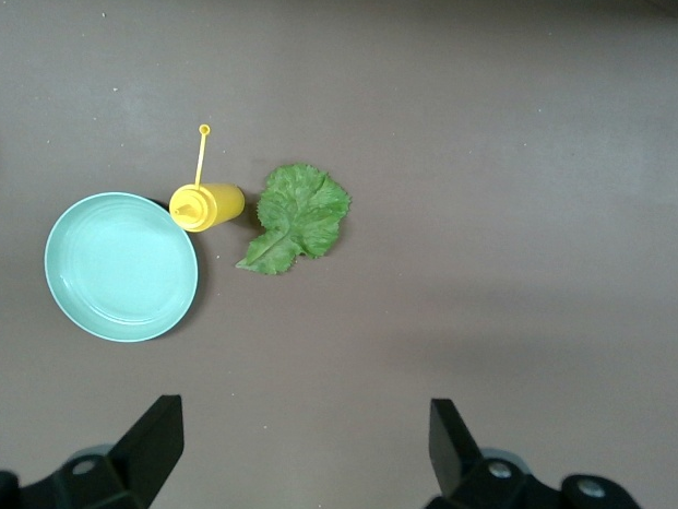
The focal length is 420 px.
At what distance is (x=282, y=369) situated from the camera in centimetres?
59.0

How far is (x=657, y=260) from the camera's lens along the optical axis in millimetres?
563

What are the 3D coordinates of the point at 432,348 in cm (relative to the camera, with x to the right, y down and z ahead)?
(13.0, 13.1, 58.4)

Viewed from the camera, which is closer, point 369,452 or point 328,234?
point 328,234

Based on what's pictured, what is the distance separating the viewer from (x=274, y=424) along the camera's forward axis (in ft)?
1.98

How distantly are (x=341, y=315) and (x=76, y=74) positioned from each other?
1.514 ft

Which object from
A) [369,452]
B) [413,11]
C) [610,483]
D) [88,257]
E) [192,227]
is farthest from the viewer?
[369,452]

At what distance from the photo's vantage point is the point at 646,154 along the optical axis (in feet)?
1.78

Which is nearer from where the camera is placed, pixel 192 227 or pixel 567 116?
pixel 192 227

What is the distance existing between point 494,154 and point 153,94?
0.45m

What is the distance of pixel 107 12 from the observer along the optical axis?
521mm

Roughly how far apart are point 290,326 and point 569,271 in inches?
15.15

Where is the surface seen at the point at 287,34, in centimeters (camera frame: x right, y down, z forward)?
(-6.4, -27.5, 52.4)

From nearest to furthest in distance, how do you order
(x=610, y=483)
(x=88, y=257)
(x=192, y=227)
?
1. (x=610, y=483)
2. (x=192, y=227)
3. (x=88, y=257)

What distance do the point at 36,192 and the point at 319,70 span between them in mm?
407

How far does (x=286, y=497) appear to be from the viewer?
621 mm

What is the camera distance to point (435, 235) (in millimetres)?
561

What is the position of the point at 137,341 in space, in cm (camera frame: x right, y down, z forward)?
(-26.5, 11.4, 55.1)

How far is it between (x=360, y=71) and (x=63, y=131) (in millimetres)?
392

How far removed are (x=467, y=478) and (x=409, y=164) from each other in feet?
1.57

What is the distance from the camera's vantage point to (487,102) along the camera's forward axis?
536mm

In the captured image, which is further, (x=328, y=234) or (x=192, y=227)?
(x=328, y=234)

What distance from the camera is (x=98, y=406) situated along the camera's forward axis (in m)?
0.60
